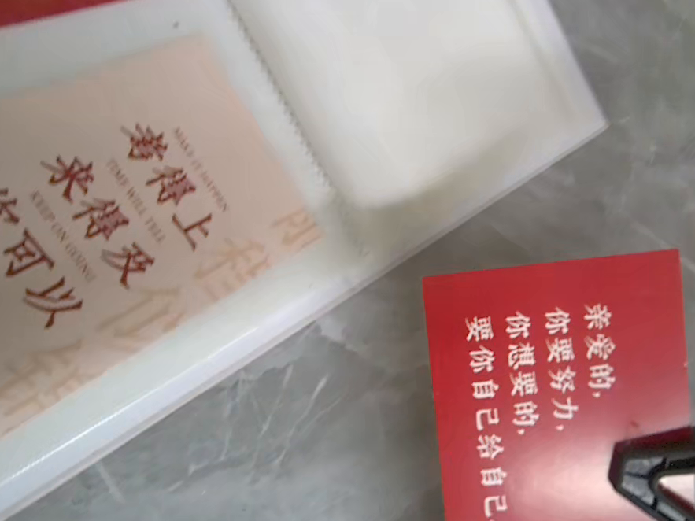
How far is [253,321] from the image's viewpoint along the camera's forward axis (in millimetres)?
229

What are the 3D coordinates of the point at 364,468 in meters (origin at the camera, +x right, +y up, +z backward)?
(0.010, -0.088, -0.240)

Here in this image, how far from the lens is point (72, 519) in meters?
0.201

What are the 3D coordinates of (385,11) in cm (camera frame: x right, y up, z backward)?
(2.4, 12.7, -29.4)

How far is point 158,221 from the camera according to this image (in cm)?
22.3

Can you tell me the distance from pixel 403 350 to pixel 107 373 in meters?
0.122

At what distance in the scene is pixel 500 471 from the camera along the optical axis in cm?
18.9

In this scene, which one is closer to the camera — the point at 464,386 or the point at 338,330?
the point at 464,386

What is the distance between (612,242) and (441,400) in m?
0.209

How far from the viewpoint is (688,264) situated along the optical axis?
0.358 meters

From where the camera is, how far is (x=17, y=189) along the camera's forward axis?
210 mm

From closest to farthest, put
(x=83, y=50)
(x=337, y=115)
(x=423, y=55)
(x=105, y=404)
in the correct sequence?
(x=105, y=404)
(x=83, y=50)
(x=337, y=115)
(x=423, y=55)

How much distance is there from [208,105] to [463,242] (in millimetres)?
139

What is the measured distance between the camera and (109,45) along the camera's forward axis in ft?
0.759

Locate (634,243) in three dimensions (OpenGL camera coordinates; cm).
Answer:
(20.1, 1.1, -33.9)

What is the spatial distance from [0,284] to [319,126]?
5.24 inches

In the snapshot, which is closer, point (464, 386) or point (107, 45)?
point (464, 386)

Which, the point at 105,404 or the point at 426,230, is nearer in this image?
the point at 105,404

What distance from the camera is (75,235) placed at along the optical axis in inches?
8.40

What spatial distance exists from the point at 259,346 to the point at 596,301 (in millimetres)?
137

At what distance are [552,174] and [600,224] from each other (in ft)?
0.160

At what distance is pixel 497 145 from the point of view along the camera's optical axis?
30.6cm

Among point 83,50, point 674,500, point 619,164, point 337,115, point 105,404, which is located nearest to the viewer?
point 674,500
